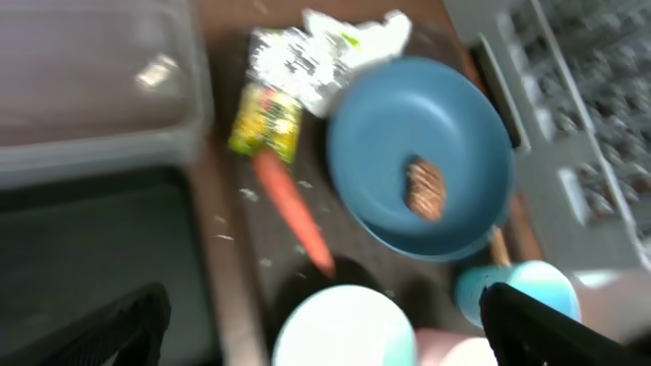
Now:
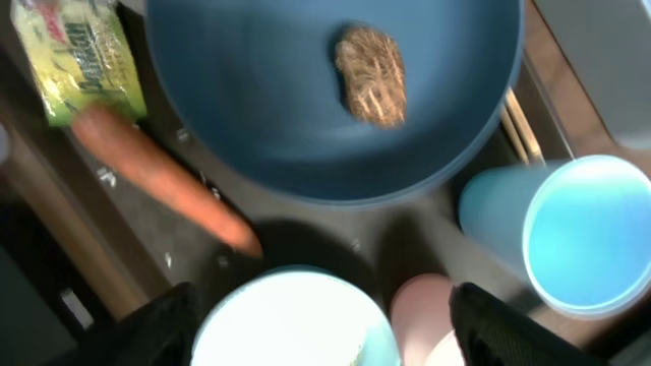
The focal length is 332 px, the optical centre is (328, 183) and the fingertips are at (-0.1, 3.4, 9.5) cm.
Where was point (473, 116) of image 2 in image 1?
[478, 230]
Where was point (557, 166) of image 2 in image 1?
[519, 264]
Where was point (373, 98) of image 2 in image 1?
[427, 200]
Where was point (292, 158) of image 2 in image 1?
[369, 219]
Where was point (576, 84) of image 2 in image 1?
[533, 238]
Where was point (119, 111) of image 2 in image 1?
[280, 157]
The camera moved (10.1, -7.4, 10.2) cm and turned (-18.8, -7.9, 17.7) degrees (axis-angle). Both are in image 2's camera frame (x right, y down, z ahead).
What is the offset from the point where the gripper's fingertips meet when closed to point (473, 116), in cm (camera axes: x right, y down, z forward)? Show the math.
In image 1: (478, 230)
Lens distortion: small
Corrected for the turn = (478, 230) rotated by (18.8, 7.9, -17.7) degrees = (533, 59)
Shift in x = 533 - 473 = 60 px
Pixels from centre = 533 - 328 = 205 px
Depth = (focal length * move right - pixels from centre * move ahead) / shift = (332 * 10.1 - 205 * 10.2) / 60 = (3353.2 - 2091) / 60 = 1262.2 / 60 = 21.0 cm
Right of the camera = (x - centre x) * depth / focal length = (473 - 328) * 21.0 / 332 = 9.2 cm
Down from the camera = (y - centre y) * depth / focal length = (116 - 183) * 21.0 / 332 = -4.2 cm
From the fingertips = (right, down, depth) - fingertips = (9.2, -4.2, 21.0) - (-0.1, 3.4, 9.5) = (9.3, -7.6, 11.5) cm
Between the fingers? no
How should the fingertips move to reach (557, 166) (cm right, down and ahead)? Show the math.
In image 1: (519, 264)
Lens distortion: small
Corrected for the turn = (519, 264) rotated by (18.8, 7.9, -17.7) degrees = (586, 82)
Shift in y = 82 - 166 = -84 px
Pixels from centre = 82 - 183 = -101 px
Depth = (focal length * move down - pixels from centre * move ahead) / shift = (332 * (-7.4) - (-101) * 10.2) / (-84) = (-2456.8 - (-1030.2)) / (-84) = -1426.6 / (-84) = 17.0 cm
Right of the camera ≈ 11.9 cm
Down from the camera ≈ -0.9 cm
From the fingertips = (right, down, depth) - fingertips = (11.9, -0.9, 17.0) - (-0.1, 3.4, 9.5) = (12.0, -4.3, 7.5) cm
Between the fingers? no
